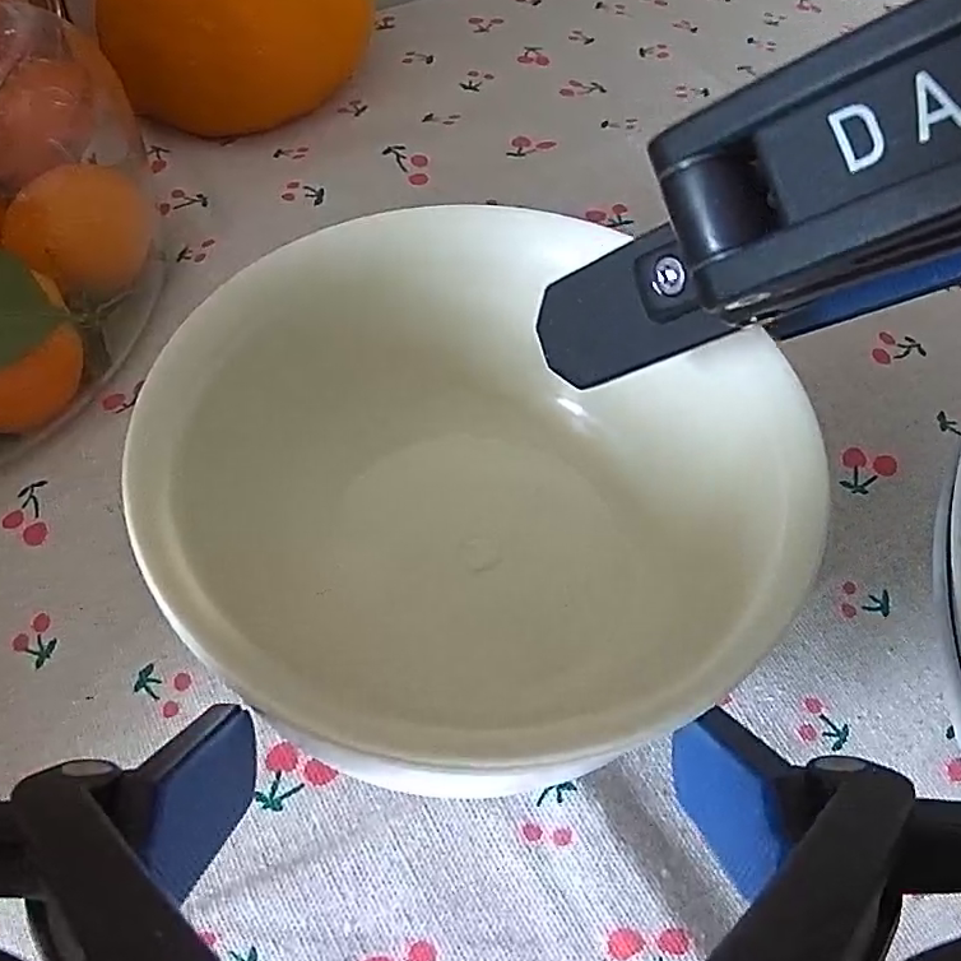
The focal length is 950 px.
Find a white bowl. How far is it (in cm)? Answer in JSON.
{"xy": [477, 488], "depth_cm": 18.0}
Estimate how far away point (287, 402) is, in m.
0.167
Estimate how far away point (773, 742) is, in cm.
17.5
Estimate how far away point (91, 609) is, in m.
0.194
